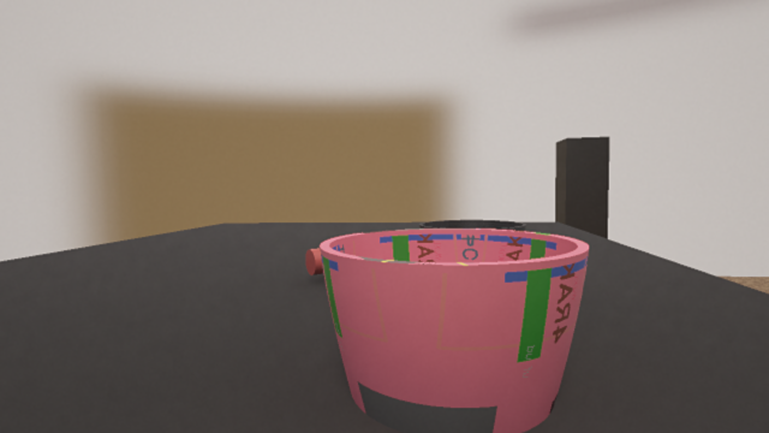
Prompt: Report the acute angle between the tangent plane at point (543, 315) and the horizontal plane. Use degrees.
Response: 81

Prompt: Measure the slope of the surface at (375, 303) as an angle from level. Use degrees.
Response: 82

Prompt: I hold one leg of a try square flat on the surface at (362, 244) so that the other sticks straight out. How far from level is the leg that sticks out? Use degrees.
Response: 5

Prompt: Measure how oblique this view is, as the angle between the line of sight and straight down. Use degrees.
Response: 86

